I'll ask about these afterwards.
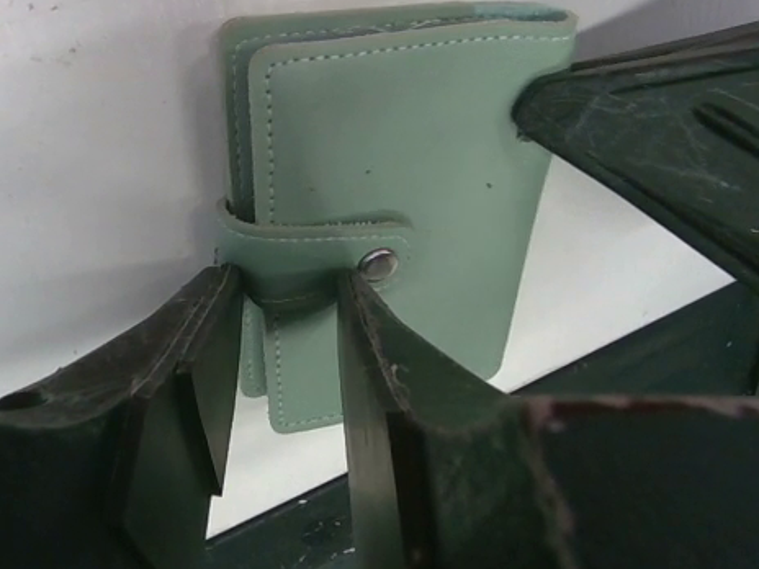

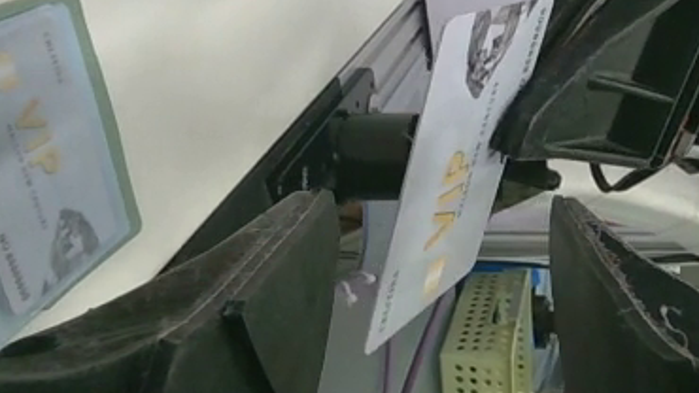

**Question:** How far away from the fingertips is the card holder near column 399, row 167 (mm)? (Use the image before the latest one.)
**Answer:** 37 millimeters.

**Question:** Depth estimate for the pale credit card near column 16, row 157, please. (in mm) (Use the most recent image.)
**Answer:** 235 millimeters.

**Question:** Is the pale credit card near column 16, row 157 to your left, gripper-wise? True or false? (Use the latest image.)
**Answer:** True.

